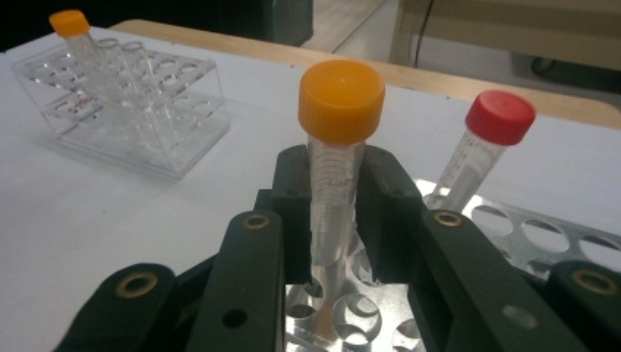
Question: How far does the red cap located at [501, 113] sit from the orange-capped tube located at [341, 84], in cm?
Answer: 7.2 centimeters

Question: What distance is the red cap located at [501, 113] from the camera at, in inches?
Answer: 4.4 inches

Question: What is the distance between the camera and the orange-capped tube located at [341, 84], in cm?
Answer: 7.0 centimeters

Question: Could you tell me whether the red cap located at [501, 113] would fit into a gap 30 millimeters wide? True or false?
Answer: True

